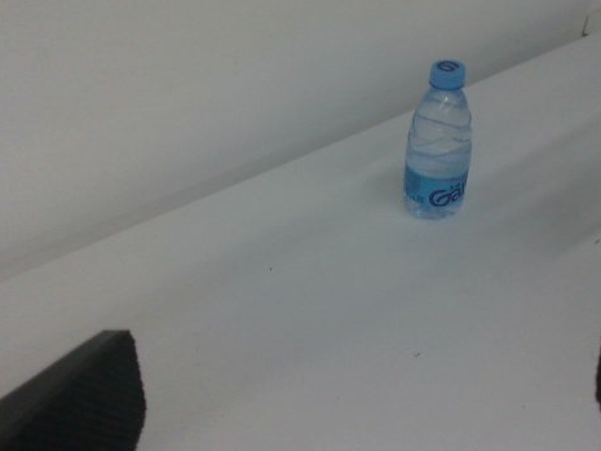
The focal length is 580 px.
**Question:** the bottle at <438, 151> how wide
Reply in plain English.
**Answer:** 6.0 cm, roughly.

